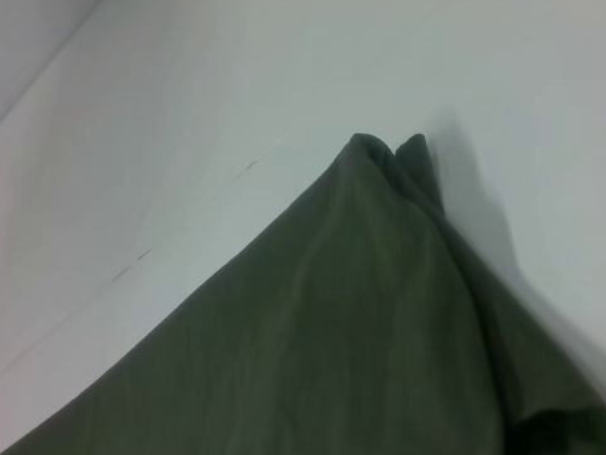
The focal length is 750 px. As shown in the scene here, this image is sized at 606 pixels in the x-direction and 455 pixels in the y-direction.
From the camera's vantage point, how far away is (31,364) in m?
0.60

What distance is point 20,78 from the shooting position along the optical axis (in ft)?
3.76

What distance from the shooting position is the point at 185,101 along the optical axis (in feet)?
2.07

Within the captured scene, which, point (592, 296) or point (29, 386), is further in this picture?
point (29, 386)

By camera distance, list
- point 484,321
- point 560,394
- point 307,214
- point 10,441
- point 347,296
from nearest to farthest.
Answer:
point 560,394 < point 484,321 < point 347,296 < point 307,214 < point 10,441

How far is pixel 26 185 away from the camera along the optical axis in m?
0.90

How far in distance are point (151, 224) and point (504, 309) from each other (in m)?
0.34

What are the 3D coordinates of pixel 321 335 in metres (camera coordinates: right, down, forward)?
(0.008, 0.048, 0.331)

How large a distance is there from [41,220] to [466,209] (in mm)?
576

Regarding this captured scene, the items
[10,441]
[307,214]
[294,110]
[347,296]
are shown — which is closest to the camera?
[347,296]

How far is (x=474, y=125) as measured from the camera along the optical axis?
33.5cm

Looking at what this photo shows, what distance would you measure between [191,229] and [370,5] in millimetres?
181

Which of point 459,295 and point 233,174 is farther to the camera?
point 233,174

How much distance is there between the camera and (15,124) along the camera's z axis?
3.645 ft

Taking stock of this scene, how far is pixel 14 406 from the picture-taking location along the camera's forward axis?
23.16 inches

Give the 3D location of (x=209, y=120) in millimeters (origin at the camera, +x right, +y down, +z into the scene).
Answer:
(-70, -80, 572)

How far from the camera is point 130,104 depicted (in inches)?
29.29

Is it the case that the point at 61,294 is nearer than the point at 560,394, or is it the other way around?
the point at 560,394

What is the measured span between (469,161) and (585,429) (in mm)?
134

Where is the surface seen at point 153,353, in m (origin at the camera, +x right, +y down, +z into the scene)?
(-0.089, 0.075, 0.451)

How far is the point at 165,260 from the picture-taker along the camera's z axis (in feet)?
1.67

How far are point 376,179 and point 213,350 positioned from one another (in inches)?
5.02

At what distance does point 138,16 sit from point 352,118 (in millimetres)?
546
